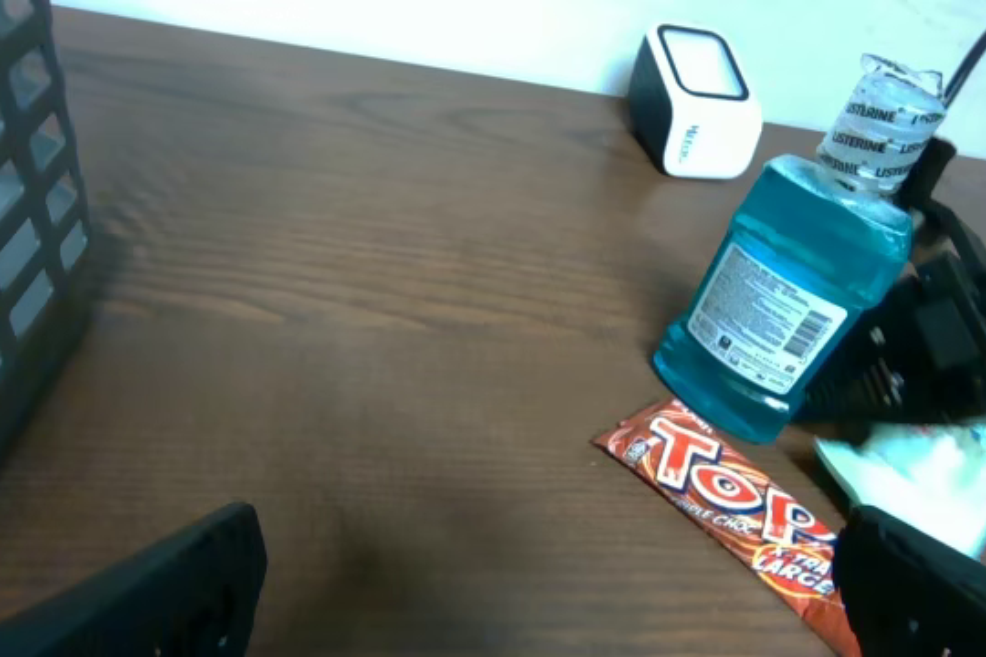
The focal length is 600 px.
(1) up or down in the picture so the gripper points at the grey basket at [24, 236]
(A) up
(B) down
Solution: A
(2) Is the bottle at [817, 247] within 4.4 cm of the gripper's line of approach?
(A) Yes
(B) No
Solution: B
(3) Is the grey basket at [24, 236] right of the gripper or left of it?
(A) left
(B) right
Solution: A
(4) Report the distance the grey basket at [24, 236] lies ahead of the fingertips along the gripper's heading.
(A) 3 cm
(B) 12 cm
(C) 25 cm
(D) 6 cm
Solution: B
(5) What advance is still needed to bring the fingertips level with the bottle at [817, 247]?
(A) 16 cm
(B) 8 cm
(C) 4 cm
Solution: A
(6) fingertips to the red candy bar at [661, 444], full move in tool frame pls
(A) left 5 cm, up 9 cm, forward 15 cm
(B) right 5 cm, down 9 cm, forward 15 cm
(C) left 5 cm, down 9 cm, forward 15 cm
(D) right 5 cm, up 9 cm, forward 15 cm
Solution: B
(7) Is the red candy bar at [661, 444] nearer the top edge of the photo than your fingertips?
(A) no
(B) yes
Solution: B
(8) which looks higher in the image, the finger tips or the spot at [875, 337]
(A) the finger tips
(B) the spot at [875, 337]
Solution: B
